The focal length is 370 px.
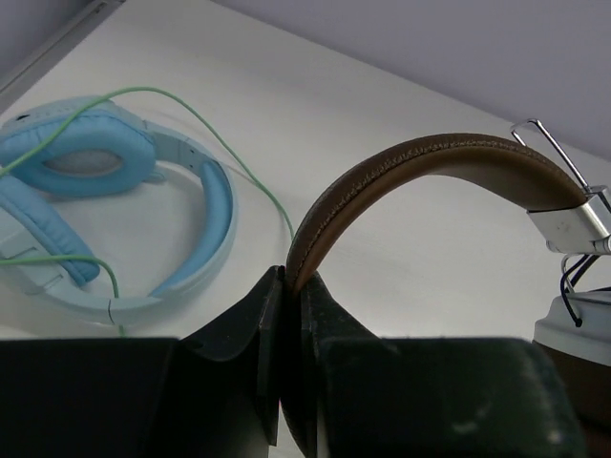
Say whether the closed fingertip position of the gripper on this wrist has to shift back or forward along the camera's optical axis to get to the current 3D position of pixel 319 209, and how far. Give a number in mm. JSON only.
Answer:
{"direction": "back", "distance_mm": 20}

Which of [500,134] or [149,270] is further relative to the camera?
[500,134]

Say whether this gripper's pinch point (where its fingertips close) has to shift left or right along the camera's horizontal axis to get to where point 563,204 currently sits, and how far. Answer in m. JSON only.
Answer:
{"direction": "right", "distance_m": 0.107}

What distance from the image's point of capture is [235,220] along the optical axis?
0.329 metres

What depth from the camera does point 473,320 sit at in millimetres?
398

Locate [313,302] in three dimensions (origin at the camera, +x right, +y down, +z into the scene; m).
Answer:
(0.001, 0.019, 0.103)

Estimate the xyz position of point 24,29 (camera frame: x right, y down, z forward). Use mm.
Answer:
(-340, -246, 444)

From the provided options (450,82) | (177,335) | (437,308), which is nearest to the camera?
(177,335)

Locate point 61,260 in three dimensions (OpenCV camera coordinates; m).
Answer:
(-0.169, 0.018, 0.254)

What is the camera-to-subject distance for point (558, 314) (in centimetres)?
17.0

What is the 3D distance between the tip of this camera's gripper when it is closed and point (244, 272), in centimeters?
22.0

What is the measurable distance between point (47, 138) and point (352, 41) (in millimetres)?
440

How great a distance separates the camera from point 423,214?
455mm

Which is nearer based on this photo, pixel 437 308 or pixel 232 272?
pixel 232 272

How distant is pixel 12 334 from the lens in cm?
28.7

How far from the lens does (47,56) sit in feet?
1.462

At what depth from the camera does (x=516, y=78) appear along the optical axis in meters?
0.544

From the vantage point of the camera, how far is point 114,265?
1.088 feet

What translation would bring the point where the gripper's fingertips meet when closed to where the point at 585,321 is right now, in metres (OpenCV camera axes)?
(0.125, 0.021, 0.009)

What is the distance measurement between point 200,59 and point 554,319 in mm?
493

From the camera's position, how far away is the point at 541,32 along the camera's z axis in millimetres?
489

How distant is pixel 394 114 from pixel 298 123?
151 millimetres

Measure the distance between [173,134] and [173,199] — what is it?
2.63 inches

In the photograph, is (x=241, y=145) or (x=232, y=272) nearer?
(x=232, y=272)

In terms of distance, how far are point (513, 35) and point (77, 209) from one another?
572 millimetres

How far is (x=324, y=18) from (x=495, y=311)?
1.508 feet

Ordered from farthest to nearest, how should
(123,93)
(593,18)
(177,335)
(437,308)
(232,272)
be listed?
(593,18) → (123,93) → (437,308) → (232,272) → (177,335)
